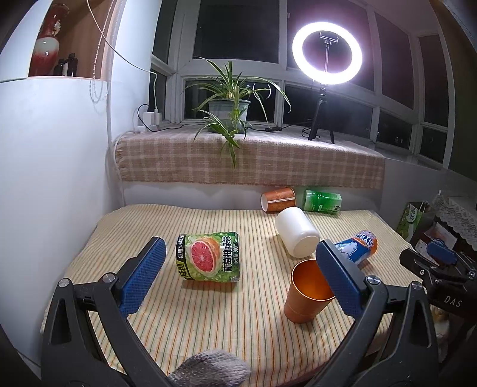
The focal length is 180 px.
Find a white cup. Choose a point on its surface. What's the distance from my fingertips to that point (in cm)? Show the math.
Where the fingertips would meet: at (238, 236), depth ~ 13.1 cm
White cup: at (296, 232), depth ~ 32.6 cm
Ahead = object depth - fingertip depth = 32.6 - 13.1 = 19.5 cm
Right of the fingertips ~ 10.8 cm
Down from the fingertips ~ 4.8 cm
Straight-line distance = sqrt(ahead**2 + right**2 + down**2) = sqrt(19.5**2 + 10.8**2 + 4.8**2) = 22.8 cm
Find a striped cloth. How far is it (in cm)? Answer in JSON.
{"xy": [232, 321], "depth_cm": 21.1}
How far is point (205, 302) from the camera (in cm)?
24.0
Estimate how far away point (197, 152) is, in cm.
48.8
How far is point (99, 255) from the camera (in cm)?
28.0
